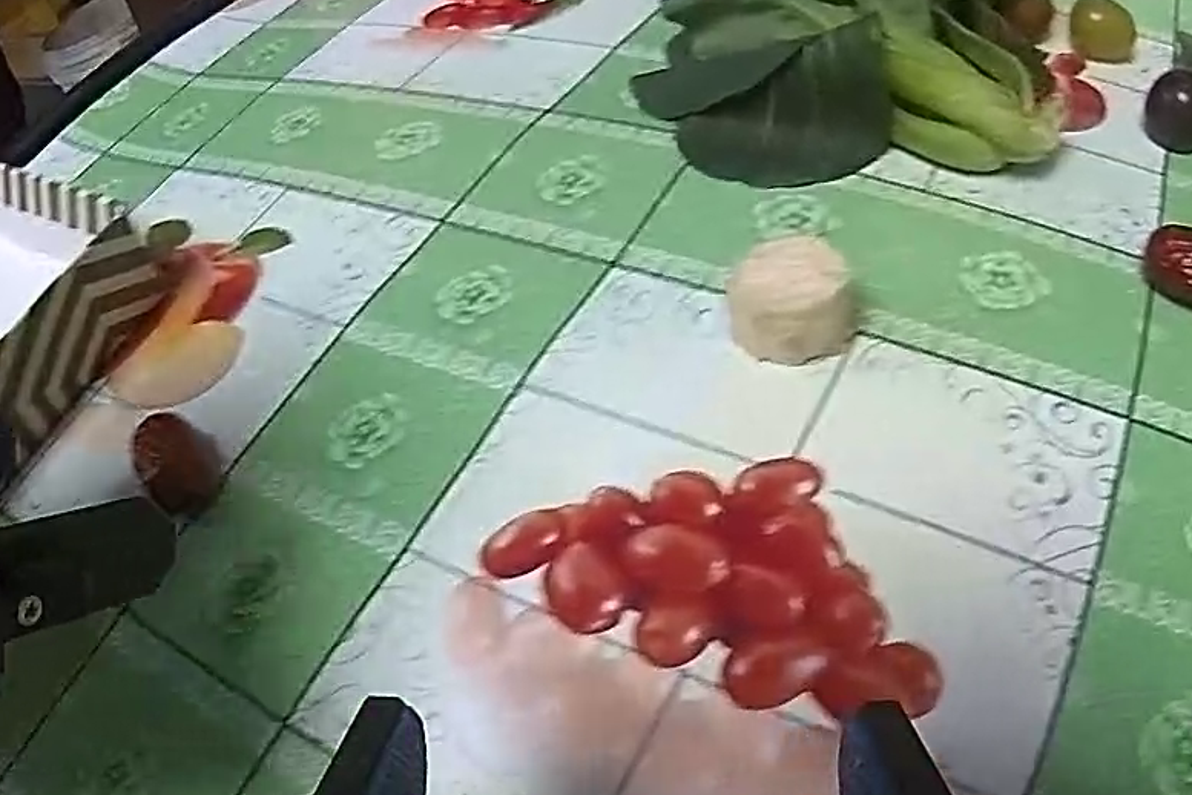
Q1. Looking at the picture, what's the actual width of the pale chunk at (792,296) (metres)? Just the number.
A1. 0.030

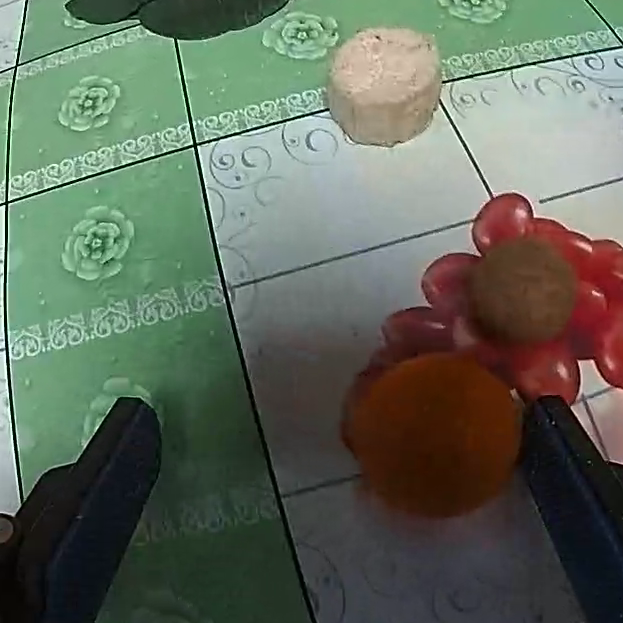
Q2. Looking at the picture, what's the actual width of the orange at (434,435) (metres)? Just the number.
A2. 0.031

